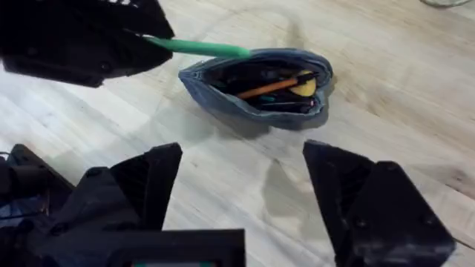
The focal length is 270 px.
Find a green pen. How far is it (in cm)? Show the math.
Position in the image: (218, 50)
Endpoints: (154, 43), (251, 53)
Size in the image = √((251 - 154)² + (53 - 43)²) = 98 px
Actual size ≈ 7.4 cm
Depth = focal length × actual size / size in the image = 270 × 7.4 / 98 = 20.4 cm
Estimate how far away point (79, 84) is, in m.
0.176
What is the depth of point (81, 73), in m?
0.165
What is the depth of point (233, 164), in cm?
45.3
